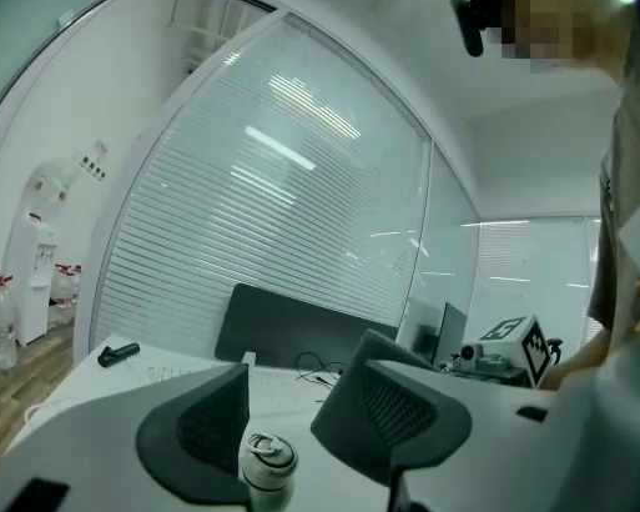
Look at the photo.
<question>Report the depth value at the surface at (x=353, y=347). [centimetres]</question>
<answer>approx. 72.6 cm</answer>
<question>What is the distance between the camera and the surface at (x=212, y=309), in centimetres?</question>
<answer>approx. 48.8 cm</answer>
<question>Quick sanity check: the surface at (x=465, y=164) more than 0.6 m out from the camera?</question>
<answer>yep</answer>
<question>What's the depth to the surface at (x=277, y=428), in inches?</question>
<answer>approx. 11.3 in</answer>
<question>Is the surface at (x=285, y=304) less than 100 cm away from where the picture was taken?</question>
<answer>yep</answer>
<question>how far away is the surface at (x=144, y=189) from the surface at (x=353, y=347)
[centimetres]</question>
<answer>approx. 91.8 cm</answer>
